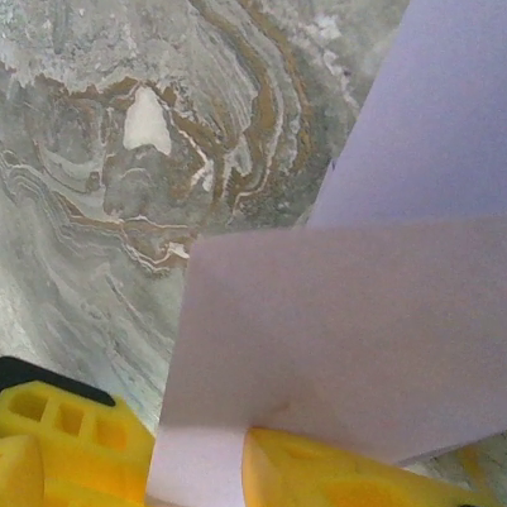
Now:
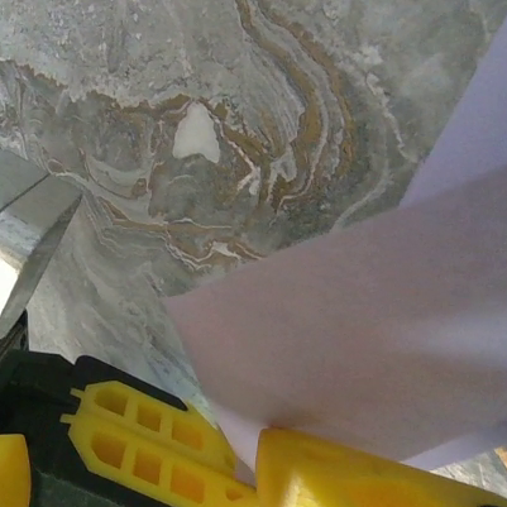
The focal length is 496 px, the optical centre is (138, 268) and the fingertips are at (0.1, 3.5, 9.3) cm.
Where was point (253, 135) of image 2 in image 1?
[204, 124]
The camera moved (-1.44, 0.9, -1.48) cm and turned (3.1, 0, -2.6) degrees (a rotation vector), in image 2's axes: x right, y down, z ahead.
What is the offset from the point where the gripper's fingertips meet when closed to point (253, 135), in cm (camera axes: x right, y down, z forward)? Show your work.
Match in image 1: (204, 124)
Lens distortion: small
Corrected for the turn = (204, 124) rotated by (-3.1, 0, 2.6) degrees = (209, 156)
Parallax in x = 209 - 253 = -44 px
Pixels from centre = 209 - 138 = 71 px
Depth = (focal length * move right - pixels from centre * move ahead) / parallax = (496 * (-1.44) - 71 * (-1.48)) / (-44) = (-714.24 - (-105.08)) / (-44) = -609.16 / (-44) = 13.8 cm
Right of the camera = (x - centre x) * depth / focal length = (253 - 138) * 13.8 / 496 = 3.2 cm
Down from the camera = (y - centre y) * depth / focal length = (135 - 268) * 13.8 / 496 = -3.7 cm
Offset = (right, down, depth) - fingertips = (3.2, -3.7, 13.8) - (0.1, 3.5, 9.3) = (3.1, -7.2, 4.5) cm
Between the fingers? no
